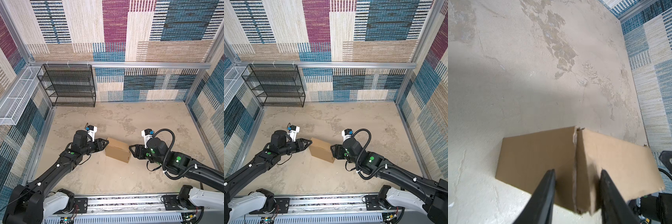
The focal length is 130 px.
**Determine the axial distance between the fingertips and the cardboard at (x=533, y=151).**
3.4 centimetres.

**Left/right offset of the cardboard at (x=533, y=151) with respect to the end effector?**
4.0 centimetres to the left.

